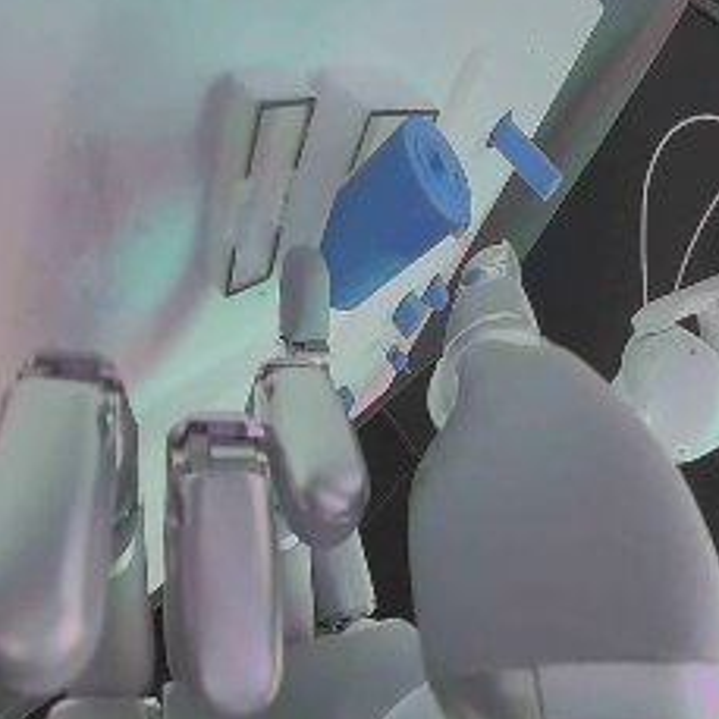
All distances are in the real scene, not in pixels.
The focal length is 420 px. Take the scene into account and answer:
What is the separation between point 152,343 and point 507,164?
26.4 centimetres

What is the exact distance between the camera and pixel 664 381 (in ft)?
0.886

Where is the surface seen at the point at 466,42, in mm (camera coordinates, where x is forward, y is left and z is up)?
(151, -42, 104)

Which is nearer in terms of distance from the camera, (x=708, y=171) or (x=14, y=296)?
(x=14, y=296)

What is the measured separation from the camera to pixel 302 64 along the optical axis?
106 millimetres

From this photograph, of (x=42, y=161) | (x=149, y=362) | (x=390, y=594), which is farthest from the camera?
(x=390, y=594)

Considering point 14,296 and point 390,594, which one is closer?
point 14,296

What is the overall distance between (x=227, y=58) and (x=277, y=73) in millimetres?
17

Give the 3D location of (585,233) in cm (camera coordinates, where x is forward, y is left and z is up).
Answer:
(67.8, -40.1, 18.3)

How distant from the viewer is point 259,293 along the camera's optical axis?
0.168 m

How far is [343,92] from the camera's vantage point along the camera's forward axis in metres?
0.109

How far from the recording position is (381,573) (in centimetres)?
94.8

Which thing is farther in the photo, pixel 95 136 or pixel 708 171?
pixel 708 171

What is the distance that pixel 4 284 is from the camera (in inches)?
3.04

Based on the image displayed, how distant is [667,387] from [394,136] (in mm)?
278

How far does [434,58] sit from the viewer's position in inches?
5.70

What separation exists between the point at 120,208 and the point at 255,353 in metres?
0.108

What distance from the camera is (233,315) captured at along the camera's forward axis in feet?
0.534

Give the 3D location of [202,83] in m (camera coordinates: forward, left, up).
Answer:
(0.088, 0.037, 0.052)

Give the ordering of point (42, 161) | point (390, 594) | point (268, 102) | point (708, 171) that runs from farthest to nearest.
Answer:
1. point (390, 594)
2. point (708, 171)
3. point (268, 102)
4. point (42, 161)

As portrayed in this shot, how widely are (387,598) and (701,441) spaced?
0.810 meters

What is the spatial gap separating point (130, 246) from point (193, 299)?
0.120 ft

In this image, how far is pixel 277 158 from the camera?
4.25 inches
